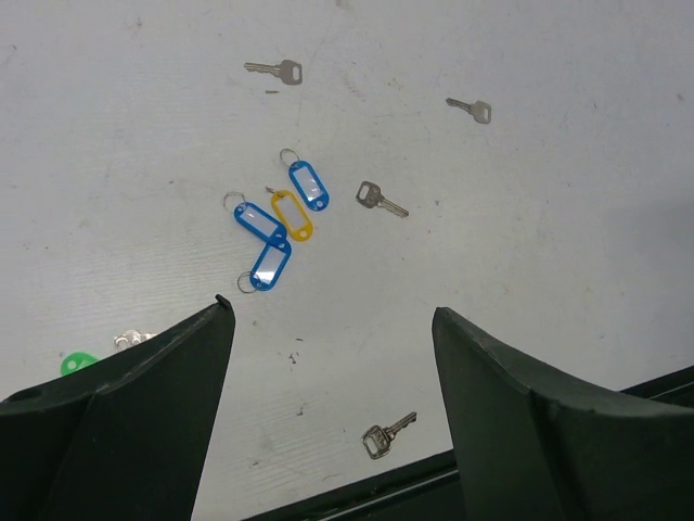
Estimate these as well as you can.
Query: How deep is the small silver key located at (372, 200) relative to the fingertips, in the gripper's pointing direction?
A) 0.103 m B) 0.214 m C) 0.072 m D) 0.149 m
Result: B
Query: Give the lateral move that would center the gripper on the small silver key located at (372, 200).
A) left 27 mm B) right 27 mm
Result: B
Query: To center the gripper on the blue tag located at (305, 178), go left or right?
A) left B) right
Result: A
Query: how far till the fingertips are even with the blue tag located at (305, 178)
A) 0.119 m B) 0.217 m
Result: B
